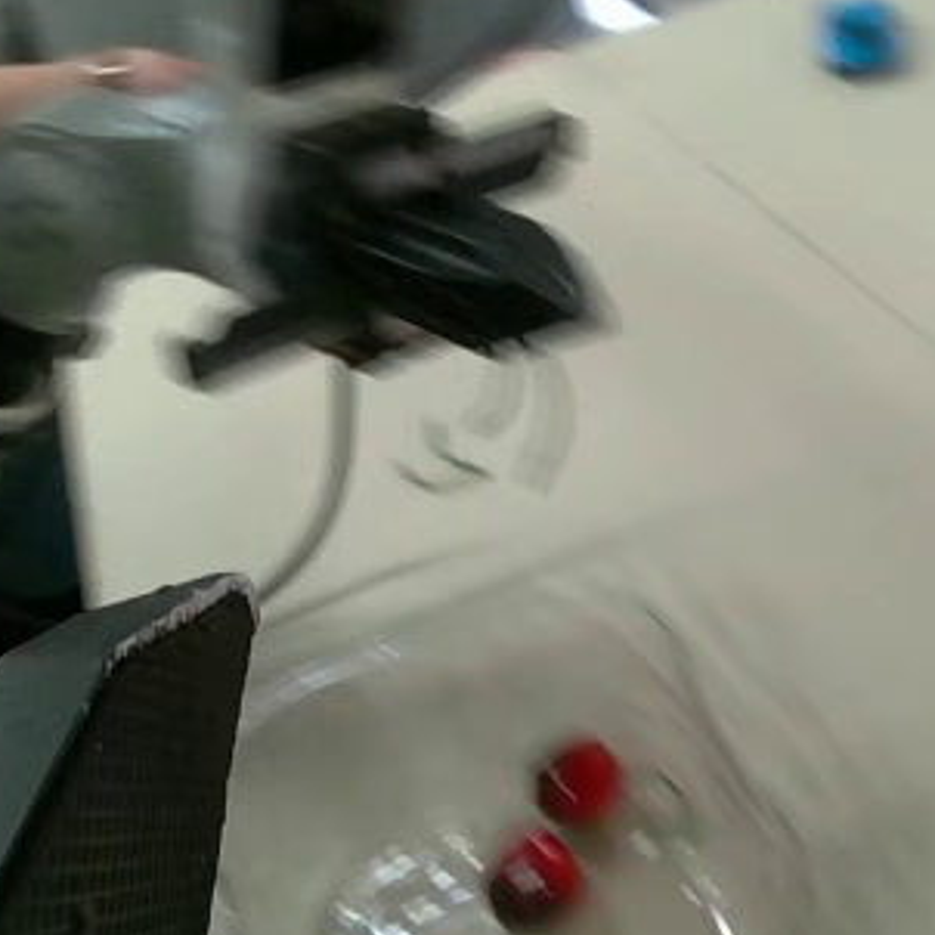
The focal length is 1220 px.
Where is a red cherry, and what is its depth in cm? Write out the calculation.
Position in the image: (580, 787)
Edge pixels: (553, 815), (614, 753)
Size in the image = √((614 − 553)² + (815 − 753)²) = 87 px
True size ≈ 2.8 cm
Depth = focal length × true size / size in the image = 1220 × 2.8 / 87 = 39.3 cm
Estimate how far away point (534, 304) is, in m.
0.26
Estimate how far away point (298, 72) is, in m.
0.29
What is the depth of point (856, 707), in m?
0.41
